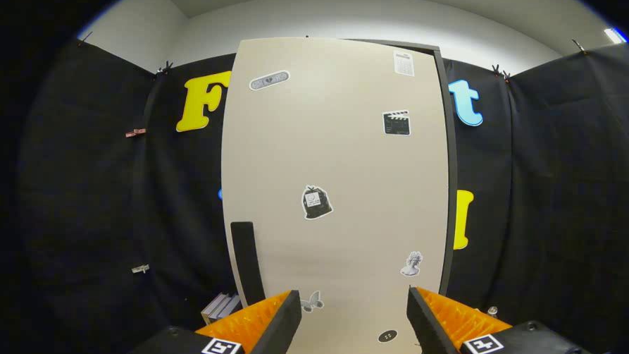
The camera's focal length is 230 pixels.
Operator: How far back from the lens is the spot at x=175, y=302?
a) 7.1 inches
b) 62.7 inches
c) 30.3 inches
d) 14.7 inches
Robot: c
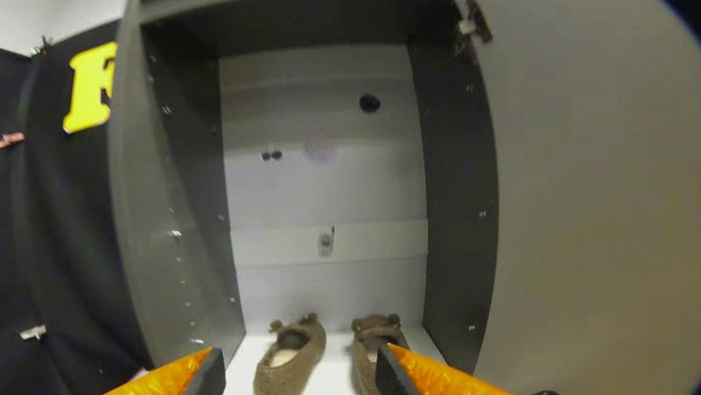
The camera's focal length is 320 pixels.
Operator: How far back from the lens is the tall grey shoe cabinet at x=169, y=231?
a) 7.2 inches
b) 17.8 inches
c) 11.3 inches
d) 4.6 inches
Robot: c
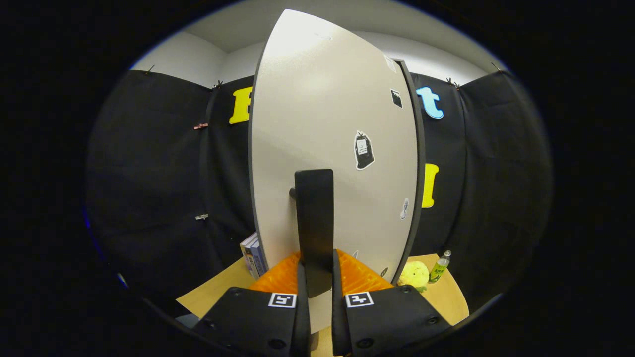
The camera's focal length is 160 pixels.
Operator: How far back from the lens is the small green bottle at x=440, y=268?
a) 25.2 inches
b) 17.4 inches
Robot: b
